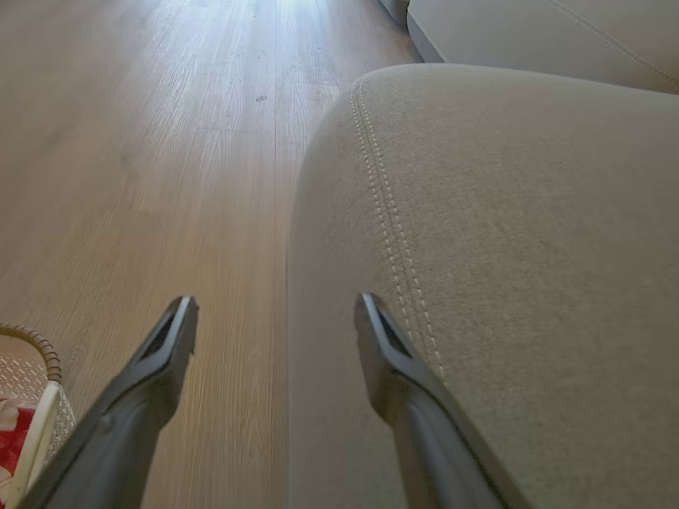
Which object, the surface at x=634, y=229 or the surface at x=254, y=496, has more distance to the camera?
It would be the surface at x=254, y=496.
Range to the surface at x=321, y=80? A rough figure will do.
Its depth is about 1083 mm.
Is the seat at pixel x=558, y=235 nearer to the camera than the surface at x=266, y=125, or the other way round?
The closer one is the seat at pixel x=558, y=235.
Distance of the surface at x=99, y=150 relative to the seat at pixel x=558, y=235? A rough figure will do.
My estimate is 792 mm.
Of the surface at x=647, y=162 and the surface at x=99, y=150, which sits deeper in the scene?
That would be the surface at x=99, y=150.
